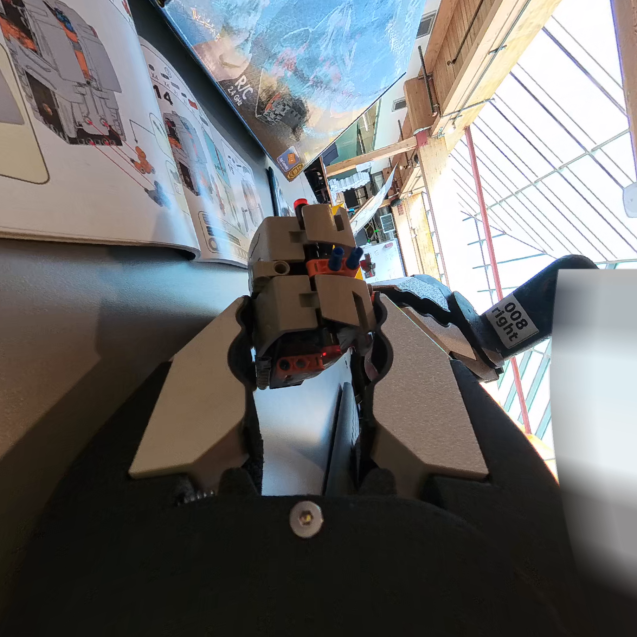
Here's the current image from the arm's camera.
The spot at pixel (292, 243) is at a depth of 4.9 inches.
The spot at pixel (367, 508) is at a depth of 2.0 inches.
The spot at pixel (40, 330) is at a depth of 3.0 inches.
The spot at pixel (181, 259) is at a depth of 5.9 inches.
